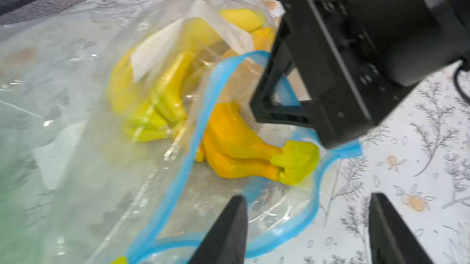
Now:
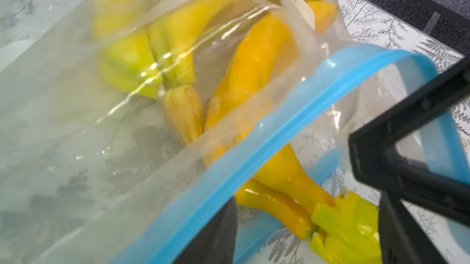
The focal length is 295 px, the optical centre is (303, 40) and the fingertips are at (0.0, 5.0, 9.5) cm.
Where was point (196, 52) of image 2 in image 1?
[183, 100]
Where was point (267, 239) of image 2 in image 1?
[260, 192]
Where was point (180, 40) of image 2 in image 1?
[170, 96]
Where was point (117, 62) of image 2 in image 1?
[137, 123]
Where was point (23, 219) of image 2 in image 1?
[103, 226]
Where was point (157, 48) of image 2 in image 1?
[158, 106]
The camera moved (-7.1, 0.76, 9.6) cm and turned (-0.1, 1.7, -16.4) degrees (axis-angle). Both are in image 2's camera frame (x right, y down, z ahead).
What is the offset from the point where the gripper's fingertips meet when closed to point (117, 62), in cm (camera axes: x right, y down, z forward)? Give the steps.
In image 1: (137, 123)
Lens distortion: small, but non-square pixels can throw off triangulation
Depth ≈ 18.4 cm
Right of the camera = (x - centre x) × depth / focal length = (117 - 303) × 18.4 / 295 = -11.6 cm
Down from the camera = (y - centre y) × depth / focal length = (62 - 40) × 18.4 / 295 = 1.4 cm
Offset = (right, down, depth) - fingertips = (-11.6, 1.4, 18.4) - (0.0, 5.0, 9.5) = (-11.6, -3.6, 8.9) cm
If I closed now, would that point be between the fingertips? no
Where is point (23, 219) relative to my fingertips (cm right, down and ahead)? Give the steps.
In image 1: (103, 226)
Lens distortion: small, but non-square pixels can throw off triangulation
Depth ≈ 15.0 cm
Right of the camera ≈ -14.3 cm
Down from the camera ≈ 8.6 cm
Offset = (right, down, depth) - fingertips = (-14.3, 8.6, 15.0) - (0.0, 5.0, 9.5) = (-14.3, 3.6, 5.5) cm
If I closed now, would that point be between the fingertips? no
